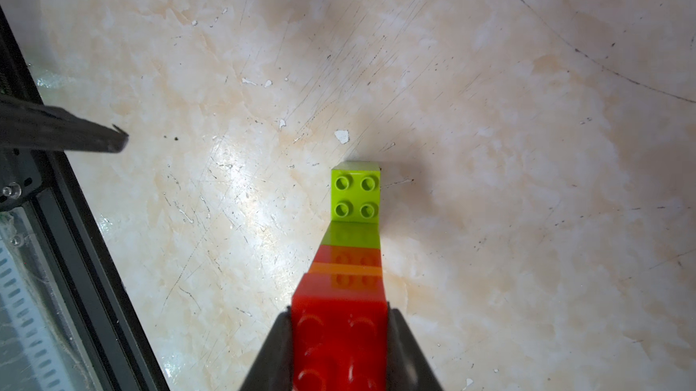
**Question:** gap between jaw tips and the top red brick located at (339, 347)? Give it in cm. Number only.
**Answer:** 0.9

